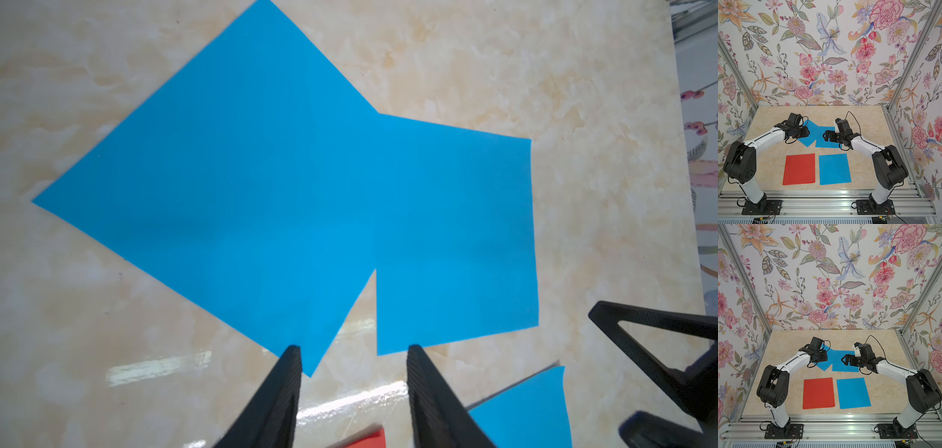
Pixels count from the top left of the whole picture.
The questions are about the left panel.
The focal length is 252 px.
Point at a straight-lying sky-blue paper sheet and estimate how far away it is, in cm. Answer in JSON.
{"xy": [454, 231], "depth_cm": 23.6}
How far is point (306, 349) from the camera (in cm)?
18.3
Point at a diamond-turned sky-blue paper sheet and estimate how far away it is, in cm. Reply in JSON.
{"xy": [217, 174], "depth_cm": 17.0}
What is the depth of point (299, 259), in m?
0.185
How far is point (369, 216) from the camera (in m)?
0.207
